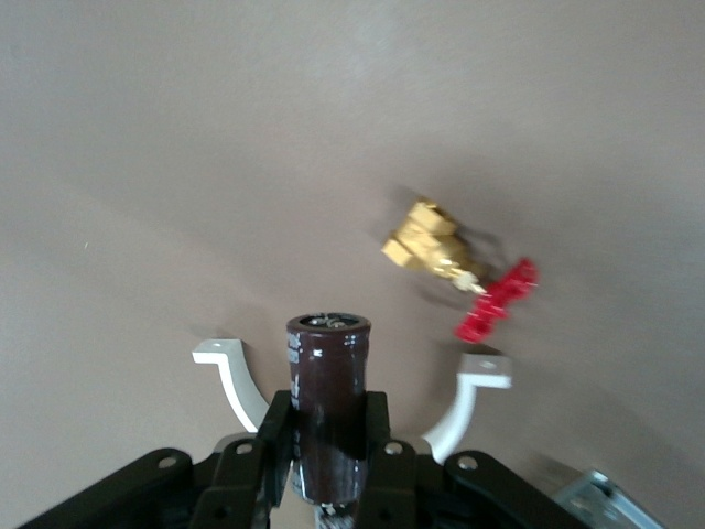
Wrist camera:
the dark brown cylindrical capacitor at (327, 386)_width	0.024 m
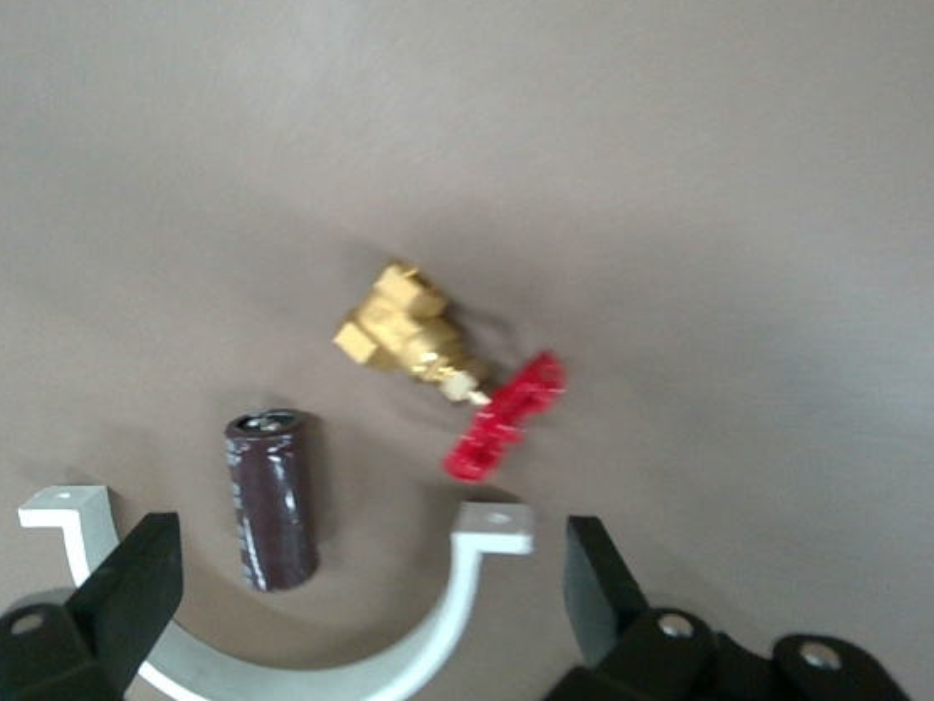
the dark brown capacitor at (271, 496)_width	0.028 m
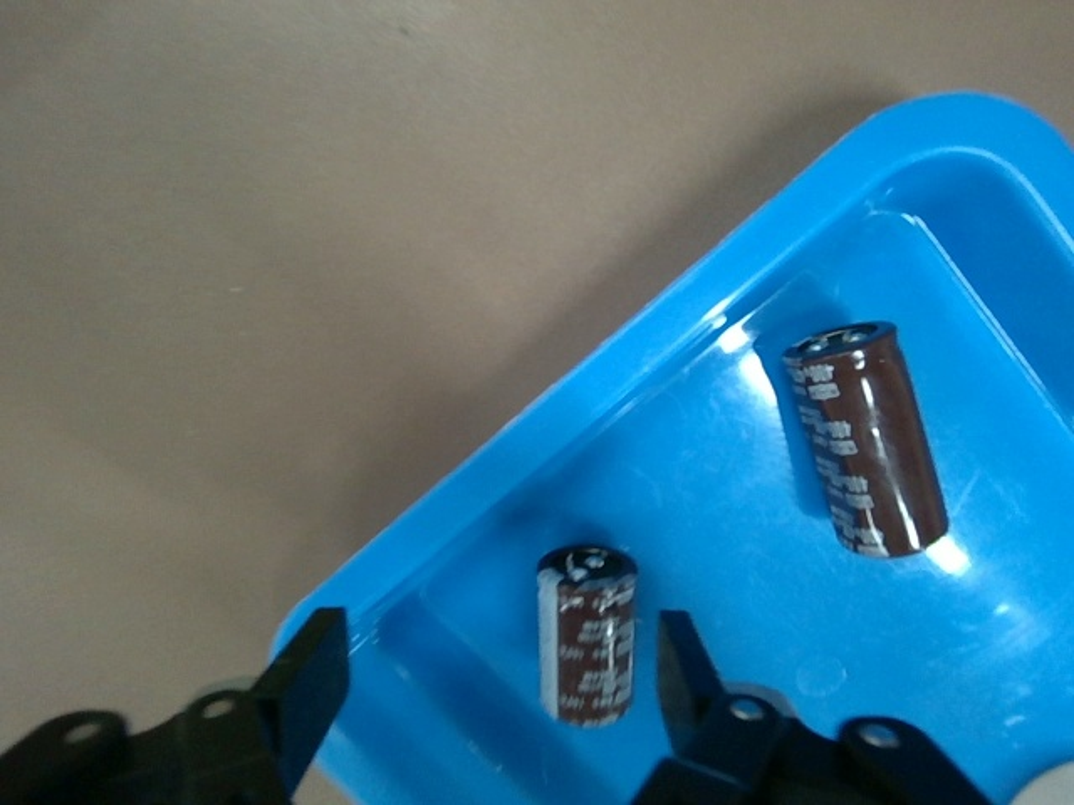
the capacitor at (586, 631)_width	0.028 m
